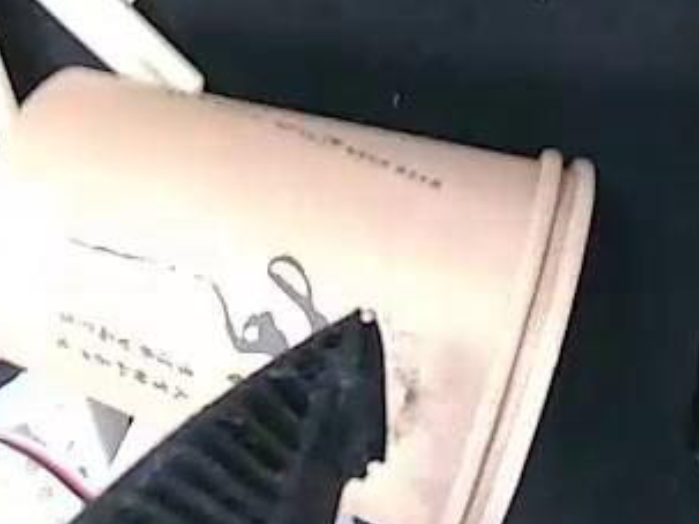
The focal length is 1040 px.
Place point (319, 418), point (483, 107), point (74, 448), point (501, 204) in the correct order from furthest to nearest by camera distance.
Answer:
point (74, 448)
point (483, 107)
point (501, 204)
point (319, 418)

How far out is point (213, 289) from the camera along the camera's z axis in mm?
170

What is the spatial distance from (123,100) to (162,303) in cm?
3.8

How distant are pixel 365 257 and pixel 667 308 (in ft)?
0.268

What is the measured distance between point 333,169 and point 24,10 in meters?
0.073

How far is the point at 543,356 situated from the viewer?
15.5 cm

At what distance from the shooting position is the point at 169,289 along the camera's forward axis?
17.3cm

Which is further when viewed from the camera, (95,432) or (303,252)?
(95,432)

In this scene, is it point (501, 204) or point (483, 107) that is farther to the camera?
point (483, 107)

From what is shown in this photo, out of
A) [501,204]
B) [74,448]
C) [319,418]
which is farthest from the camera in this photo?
[74,448]

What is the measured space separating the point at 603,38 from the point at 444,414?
0.258 feet

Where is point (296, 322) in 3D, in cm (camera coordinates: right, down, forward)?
(-0.8, 0.9, 16.5)

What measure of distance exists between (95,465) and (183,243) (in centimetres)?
9.8

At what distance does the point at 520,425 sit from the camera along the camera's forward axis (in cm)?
15.7

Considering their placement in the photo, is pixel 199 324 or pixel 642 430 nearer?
pixel 199 324

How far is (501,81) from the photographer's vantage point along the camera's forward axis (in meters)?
0.196

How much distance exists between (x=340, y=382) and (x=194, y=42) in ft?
0.319

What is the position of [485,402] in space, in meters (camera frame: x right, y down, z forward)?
(0.020, 0.020, 0.153)

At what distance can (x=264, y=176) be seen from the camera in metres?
0.171

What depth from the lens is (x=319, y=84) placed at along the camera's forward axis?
0.661 ft

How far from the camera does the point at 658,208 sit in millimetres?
202

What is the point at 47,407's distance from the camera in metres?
0.246

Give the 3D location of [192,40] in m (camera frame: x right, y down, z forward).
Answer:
(-0.029, -0.042, 0.198)
